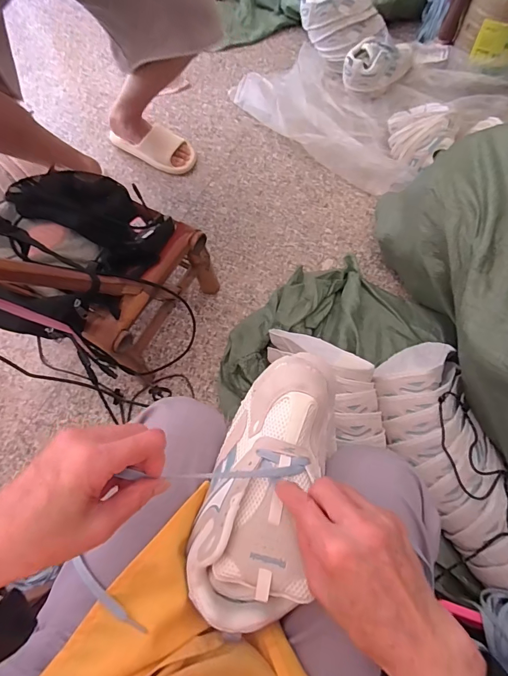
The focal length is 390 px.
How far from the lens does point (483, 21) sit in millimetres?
1084

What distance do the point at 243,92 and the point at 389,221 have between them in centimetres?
68.2

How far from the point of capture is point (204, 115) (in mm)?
1272

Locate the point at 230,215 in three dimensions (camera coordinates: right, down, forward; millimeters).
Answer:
(-65, -346, 1101)

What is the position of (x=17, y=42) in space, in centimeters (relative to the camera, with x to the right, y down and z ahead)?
(-88.2, -110.2, 145.7)

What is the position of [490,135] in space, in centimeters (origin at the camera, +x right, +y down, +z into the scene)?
(47.3, -40.7, 78.2)

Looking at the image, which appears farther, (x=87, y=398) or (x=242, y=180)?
(x=242, y=180)

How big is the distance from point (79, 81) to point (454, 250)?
1.379m

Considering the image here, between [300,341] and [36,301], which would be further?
[300,341]

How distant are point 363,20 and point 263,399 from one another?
1.351 metres

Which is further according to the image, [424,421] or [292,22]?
[292,22]

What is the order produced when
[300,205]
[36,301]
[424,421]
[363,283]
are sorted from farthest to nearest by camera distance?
[300,205], [363,283], [424,421], [36,301]

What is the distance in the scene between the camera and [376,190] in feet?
3.601

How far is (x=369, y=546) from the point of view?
256 mm

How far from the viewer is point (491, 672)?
24.9 cm

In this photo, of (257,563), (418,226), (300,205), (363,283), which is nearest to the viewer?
(257,563)

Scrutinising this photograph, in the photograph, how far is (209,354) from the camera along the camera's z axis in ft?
3.054

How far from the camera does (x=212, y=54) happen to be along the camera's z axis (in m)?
1.387

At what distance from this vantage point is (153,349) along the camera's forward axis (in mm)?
932

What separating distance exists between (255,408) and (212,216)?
0.817 m

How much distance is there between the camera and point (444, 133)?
39.35 inches

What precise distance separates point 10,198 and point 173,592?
0.737m

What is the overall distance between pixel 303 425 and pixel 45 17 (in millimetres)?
1986
